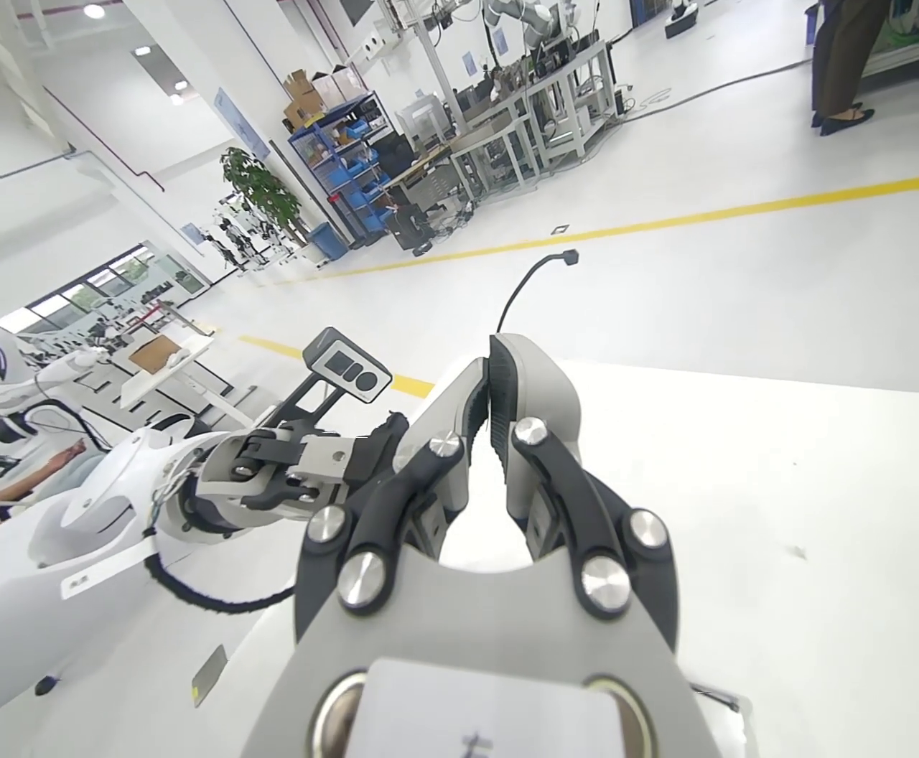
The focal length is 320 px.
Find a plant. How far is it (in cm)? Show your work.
Pixel: (244, 172)
Opposite edges: (256, 206), (279, 180)
Size in pixels = √((279 - 256)² + (206 - 180)²) = 35 px
Real size ≈ 50.4 cm
Distance from the camera = focal length · real size / size in pixels = 320 · 50.4 / 35 = 460.8 cm
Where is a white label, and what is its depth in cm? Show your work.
Pixel: (416, 709)
Opposite edges: (359, 708), (617, 708)
Size in pixels = 617 - 359 = 258 px
Real size ≈ 3.5 cm
Distance from the camera = focal length · real size / size in pixels = 320 · 3.5 / 258 = 4.3 cm
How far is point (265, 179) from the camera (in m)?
4.432
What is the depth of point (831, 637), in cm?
21.7
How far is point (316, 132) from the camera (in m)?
4.020
